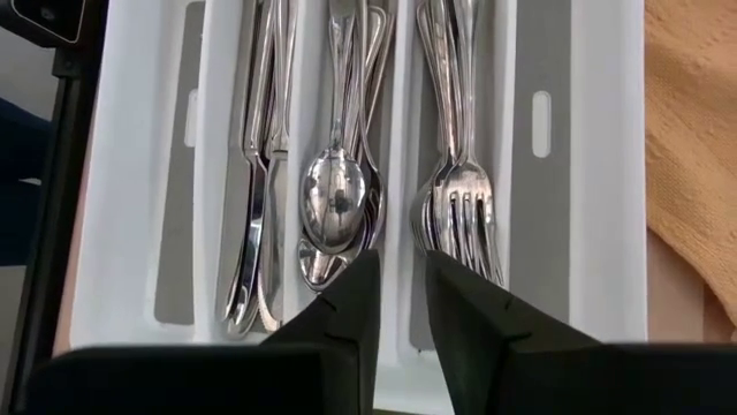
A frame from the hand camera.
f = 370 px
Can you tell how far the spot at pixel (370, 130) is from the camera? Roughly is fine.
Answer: About 23 centimeters.
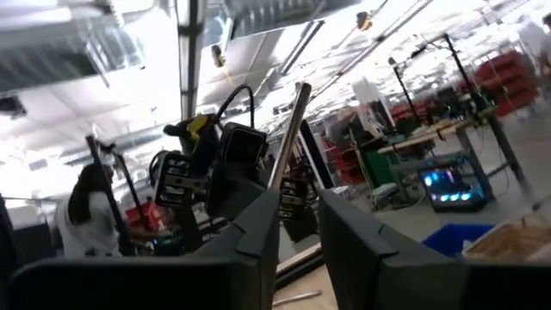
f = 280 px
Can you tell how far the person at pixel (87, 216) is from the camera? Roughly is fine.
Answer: About 210 centimeters.
